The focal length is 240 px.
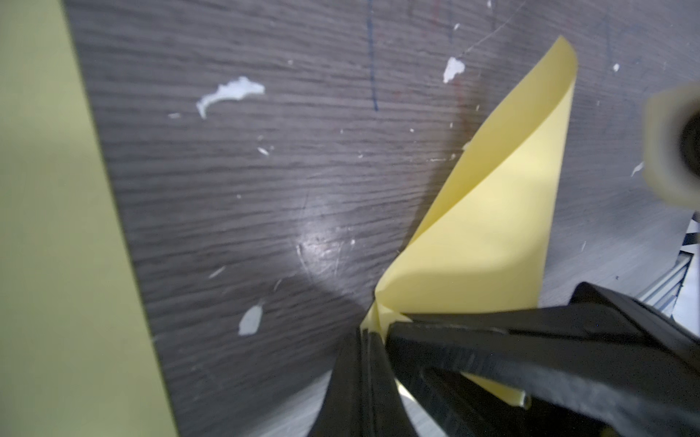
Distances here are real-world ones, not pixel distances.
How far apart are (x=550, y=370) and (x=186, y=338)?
0.095m

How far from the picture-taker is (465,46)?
88 mm

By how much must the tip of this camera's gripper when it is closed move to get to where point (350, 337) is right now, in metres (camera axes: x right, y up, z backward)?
(-0.001, 0.008, 0.006)

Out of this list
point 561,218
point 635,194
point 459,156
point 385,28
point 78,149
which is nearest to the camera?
point 78,149

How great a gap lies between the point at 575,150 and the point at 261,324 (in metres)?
0.185

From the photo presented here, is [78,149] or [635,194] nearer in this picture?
[78,149]

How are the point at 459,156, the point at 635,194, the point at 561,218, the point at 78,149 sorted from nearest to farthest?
the point at 78,149 < the point at 459,156 < the point at 561,218 < the point at 635,194

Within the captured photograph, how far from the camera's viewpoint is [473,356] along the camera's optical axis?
0.070 m

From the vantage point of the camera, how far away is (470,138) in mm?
100

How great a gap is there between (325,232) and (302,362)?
45mm

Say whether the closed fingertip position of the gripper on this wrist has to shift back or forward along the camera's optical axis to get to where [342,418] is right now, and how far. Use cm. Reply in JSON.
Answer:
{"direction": "back", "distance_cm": 3.7}

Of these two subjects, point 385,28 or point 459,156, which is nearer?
point 385,28

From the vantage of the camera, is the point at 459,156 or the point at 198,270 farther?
the point at 459,156

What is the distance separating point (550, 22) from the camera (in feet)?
0.348

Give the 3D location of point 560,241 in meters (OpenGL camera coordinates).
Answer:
(0.139, -0.018, -0.163)

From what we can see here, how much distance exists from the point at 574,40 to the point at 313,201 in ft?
0.479

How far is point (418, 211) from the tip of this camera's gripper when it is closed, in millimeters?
57

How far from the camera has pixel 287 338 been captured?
0.082 metres

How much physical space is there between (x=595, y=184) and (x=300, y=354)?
0.213 m

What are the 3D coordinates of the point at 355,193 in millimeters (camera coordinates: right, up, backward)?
(1, 6, -81)

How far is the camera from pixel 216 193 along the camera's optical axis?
6.2 cm

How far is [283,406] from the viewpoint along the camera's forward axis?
0.088 metres

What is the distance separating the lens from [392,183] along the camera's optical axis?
87mm

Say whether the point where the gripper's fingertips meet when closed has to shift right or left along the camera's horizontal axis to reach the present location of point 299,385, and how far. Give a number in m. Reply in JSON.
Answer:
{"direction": "left", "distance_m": 0.019}

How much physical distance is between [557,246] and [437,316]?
0.127m

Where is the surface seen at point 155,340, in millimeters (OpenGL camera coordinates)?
(-51, -31, -63)

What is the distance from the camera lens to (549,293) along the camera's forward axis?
17.5 centimetres
